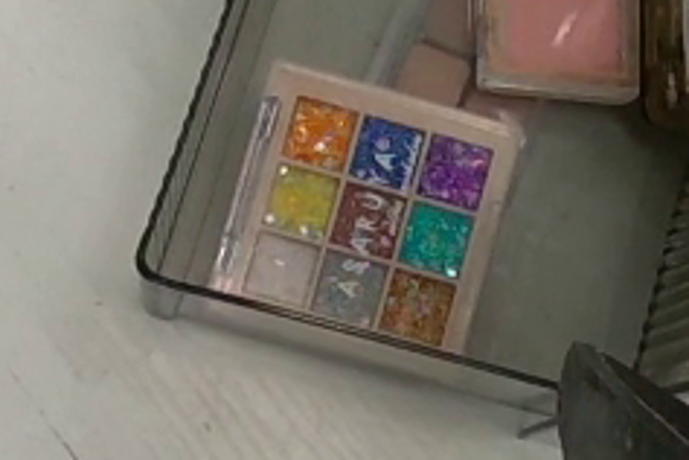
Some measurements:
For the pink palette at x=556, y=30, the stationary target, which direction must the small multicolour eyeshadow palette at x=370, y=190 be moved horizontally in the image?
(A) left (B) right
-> B
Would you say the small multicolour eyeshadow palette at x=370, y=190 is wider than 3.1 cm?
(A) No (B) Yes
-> B
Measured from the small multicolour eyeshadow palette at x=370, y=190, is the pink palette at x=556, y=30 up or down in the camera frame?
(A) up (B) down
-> A
